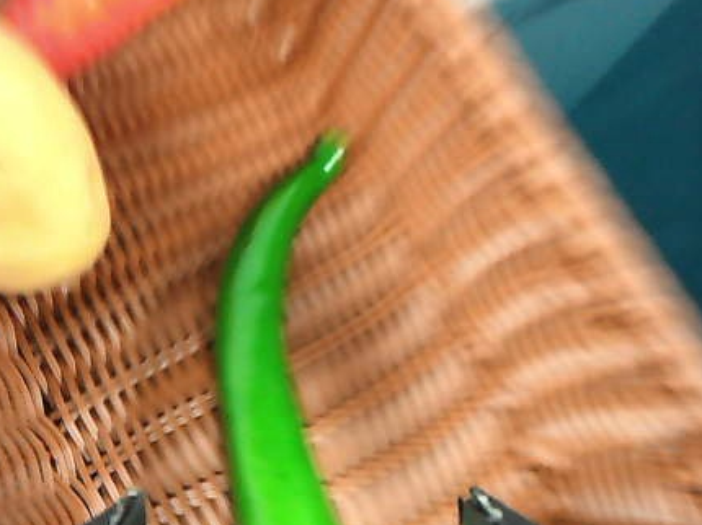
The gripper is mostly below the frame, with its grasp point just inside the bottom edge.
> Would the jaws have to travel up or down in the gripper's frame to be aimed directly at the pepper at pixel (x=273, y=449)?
It's down in the gripper's frame.
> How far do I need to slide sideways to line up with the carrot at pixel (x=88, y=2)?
Looks like 6.7 centimetres left.
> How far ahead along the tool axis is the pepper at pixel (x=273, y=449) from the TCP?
Still 7.6 centimetres.
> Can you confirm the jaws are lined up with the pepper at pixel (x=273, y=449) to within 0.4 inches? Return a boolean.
false
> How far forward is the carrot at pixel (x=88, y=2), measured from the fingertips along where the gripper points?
14.1 centimetres.
